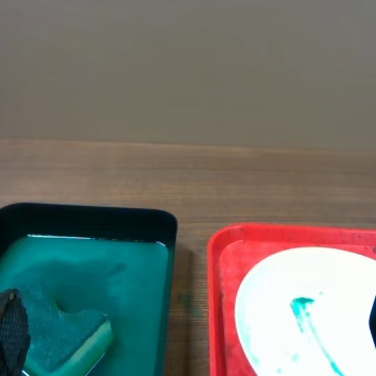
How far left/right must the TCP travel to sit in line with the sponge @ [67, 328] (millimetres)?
93 mm to the left
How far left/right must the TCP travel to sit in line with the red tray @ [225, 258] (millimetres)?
26 mm to the right
